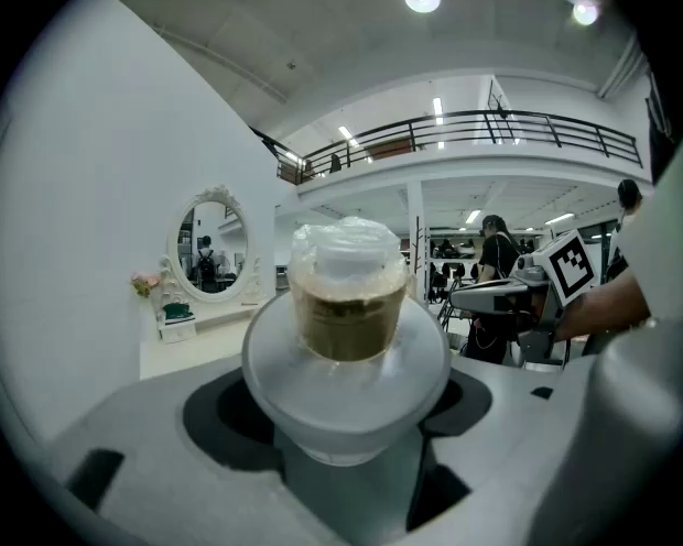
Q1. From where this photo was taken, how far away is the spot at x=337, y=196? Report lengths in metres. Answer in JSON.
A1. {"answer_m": 3.192}

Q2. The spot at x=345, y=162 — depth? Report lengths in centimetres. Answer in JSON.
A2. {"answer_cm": 317.0}

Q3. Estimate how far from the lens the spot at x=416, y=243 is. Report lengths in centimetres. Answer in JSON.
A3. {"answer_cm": 216.5}

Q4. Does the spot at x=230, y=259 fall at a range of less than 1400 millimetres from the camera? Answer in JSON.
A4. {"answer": true}

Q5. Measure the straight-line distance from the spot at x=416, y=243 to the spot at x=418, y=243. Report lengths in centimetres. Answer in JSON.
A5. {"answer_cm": 1.5}

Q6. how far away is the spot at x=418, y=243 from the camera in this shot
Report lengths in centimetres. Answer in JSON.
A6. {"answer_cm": 215.9}

